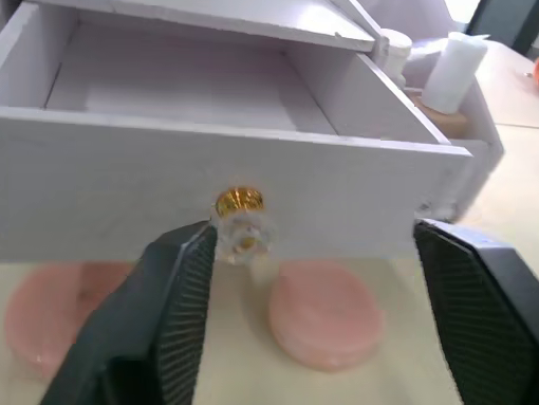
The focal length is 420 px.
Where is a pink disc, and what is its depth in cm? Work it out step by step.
Pixel: (327, 320)
Edge pixels: (270, 316), (383, 316)
Size in pixels = 383 - 270 = 113 px
Real size ≈ 5.8 cm
Depth = focal length * real size / size in pixels = 420 * 5.8 / 113 = 21.6 cm
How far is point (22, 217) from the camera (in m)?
0.102
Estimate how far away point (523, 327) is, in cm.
5.8
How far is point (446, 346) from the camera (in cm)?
8.0
